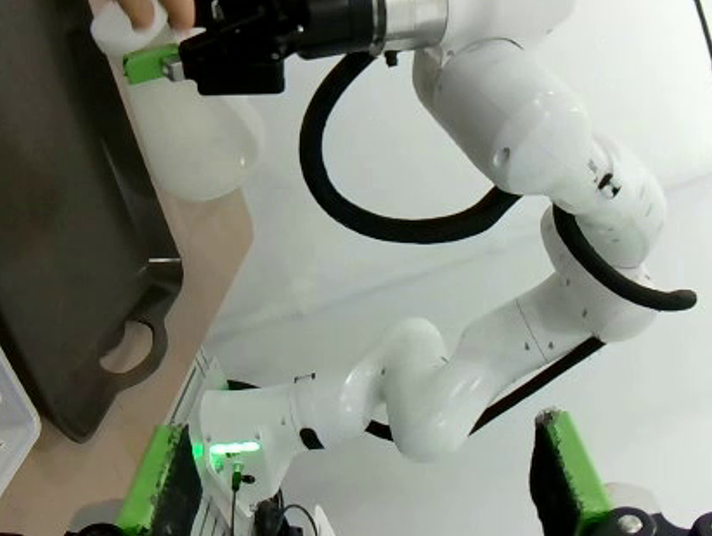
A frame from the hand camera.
Q: how far behind pixel [174, 68], depth-wise, is pixel [605, 9]? In millimeters, please.
A: about 760 millimeters
Q: For this image, is the camera closer to pixel [269, 2] or not, when compared with pixel [440, 300]?
A: yes
Q: How far are pixel [605, 9] and pixel [38, 398] from each other? In millimeters, please.
A: about 1244 millimeters
Q: Tell me how far into the scene pixel [38, 398] sits, measured from the camera. In millimeters, please.
A: about 383 millimeters
Q: How far into the scene is pixel [42, 299], counting from the camera? In millimeters, please.
A: about 433 millimeters
Q: What is the true 3D distance from pixel [42, 299] to pixel [269, 2]? In millimeters, please.
A: about 272 millimeters
